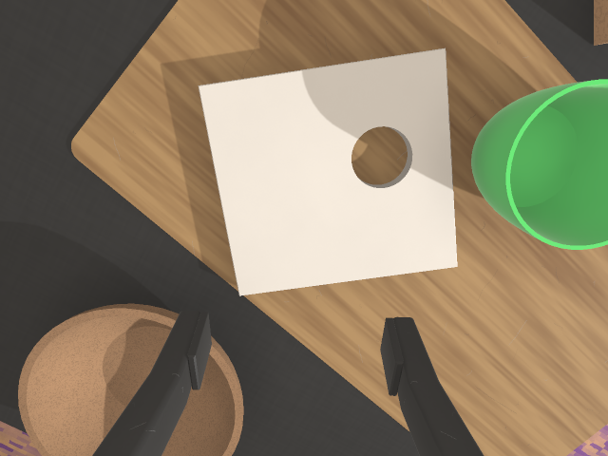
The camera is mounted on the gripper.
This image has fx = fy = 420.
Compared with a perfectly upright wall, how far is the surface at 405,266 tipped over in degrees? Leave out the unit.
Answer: 90
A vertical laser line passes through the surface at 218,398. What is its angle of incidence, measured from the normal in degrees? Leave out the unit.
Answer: 46
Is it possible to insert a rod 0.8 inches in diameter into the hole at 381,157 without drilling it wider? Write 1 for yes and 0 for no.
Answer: 1
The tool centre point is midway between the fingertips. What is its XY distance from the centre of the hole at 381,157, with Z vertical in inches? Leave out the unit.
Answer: 2.6
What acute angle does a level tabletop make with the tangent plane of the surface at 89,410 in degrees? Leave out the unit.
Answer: 45
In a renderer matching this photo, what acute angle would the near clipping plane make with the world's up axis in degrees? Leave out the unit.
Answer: 75
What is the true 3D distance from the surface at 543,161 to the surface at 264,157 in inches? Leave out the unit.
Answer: 6.5
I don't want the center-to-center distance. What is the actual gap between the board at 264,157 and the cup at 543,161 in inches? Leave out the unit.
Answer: 0.5
